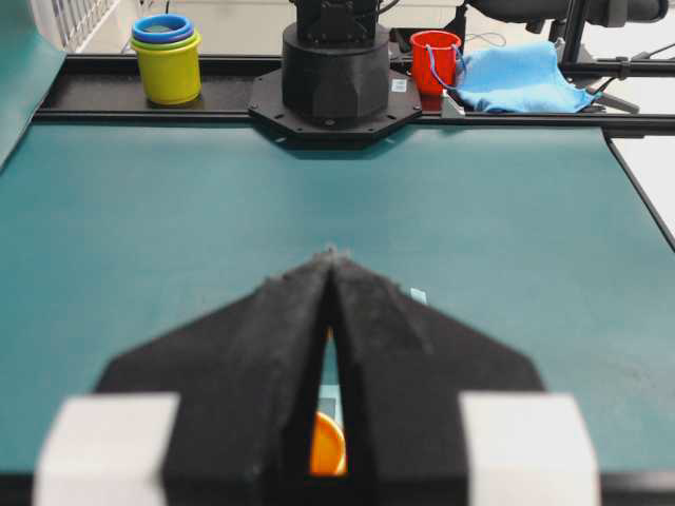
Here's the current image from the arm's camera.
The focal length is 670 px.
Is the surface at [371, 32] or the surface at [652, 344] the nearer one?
Should be the surface at [652, 344].

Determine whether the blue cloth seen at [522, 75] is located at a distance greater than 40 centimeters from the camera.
Yes.

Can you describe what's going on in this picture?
A gripper with dark fingers and white patches reaches over a teal work surface, partly hiding an orange object beneath it. Along the far edge are a stack of colourful cups or buckets, a black robot base bolted to an octagonal plate, a red container and a light blue cloth. The rest of the surface is mostly clear.

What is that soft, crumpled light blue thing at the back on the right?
A cloth or towel

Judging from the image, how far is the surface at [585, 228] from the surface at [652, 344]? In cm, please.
15.8 centimeters or so.

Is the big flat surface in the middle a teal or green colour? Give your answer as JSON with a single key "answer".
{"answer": "yes"}

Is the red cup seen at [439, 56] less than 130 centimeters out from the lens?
Yes.

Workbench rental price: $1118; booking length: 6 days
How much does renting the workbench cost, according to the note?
Renting the workbench costs $1118.

